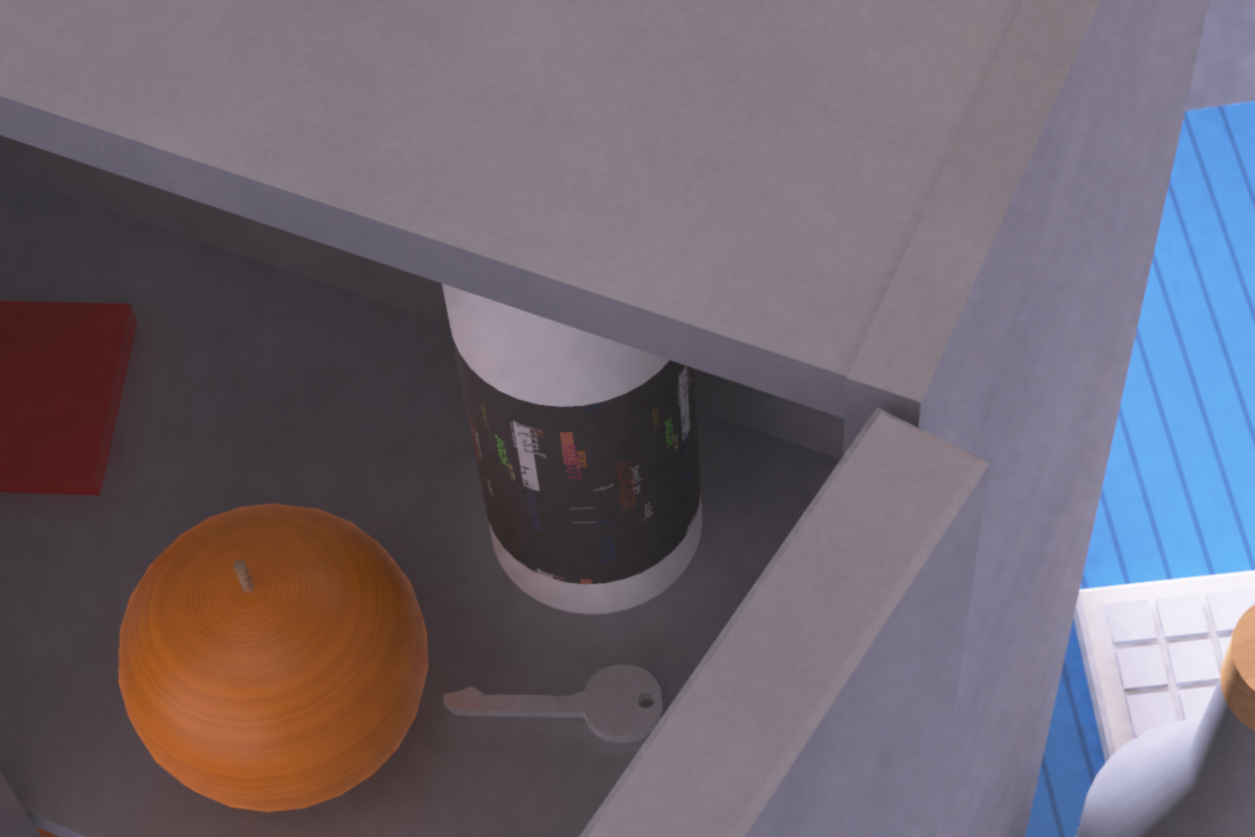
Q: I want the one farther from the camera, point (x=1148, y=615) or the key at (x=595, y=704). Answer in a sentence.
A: Checking point (x=1148, y=615) against the key at (x=595, y=704), the farther from the camera turns out to be point (x=1148, y=615).
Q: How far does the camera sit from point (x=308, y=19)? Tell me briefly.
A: Point (x=308, y=19) is at a depth of 300 millimetres.
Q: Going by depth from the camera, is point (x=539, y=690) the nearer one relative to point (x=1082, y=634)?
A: yes
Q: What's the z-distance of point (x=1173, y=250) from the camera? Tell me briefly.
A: The image puts point (x=1173, y=250) at a depth of 1001 millimetres.
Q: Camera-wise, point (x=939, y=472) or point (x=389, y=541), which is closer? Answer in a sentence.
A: Comparing point (x=939, y=472) and point (x=389, y=541), the smaller distance from the camera belongs to point (x=939, y=472).
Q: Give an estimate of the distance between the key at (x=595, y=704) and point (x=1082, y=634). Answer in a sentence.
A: The segment joining the key at (x=595, y=704) and point (x=1082, y=634) has a length of 373 millimetres.
